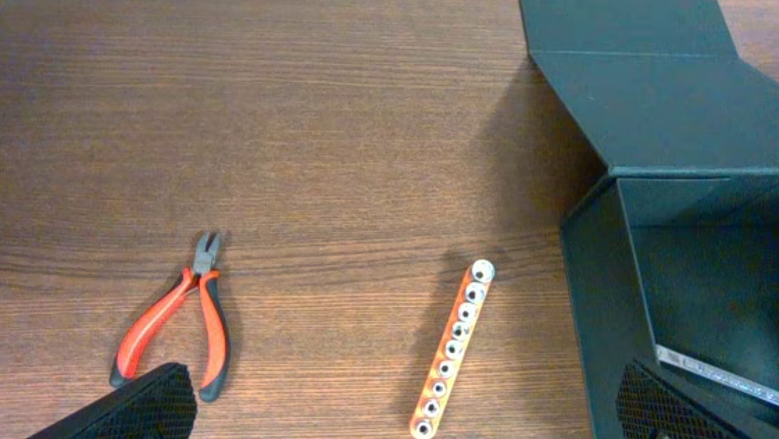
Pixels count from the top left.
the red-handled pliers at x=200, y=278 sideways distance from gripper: Left 14 centimeters
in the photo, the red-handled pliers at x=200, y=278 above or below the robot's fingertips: Above
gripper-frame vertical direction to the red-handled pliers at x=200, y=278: Down
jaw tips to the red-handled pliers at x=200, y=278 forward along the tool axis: 18 centimeters
